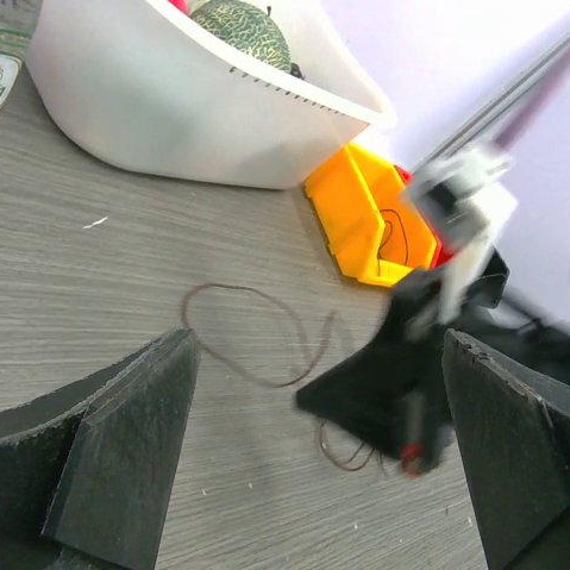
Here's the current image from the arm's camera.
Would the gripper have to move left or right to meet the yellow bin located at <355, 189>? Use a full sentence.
To grasp the yellow bin located at <355, 189>, the jaws have to slide right.
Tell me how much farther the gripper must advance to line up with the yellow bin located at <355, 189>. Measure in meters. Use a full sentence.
The yellow bin located at <355, 189> lies ahead of the gripper tips, along the gripper axis, by 0.338 meters.
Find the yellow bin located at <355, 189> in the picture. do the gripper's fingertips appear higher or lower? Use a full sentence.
The gripper's fingertips are lower in the picture.
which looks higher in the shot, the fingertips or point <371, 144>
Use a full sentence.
In the shot, point <371, 144> appears higher than the fingertips.
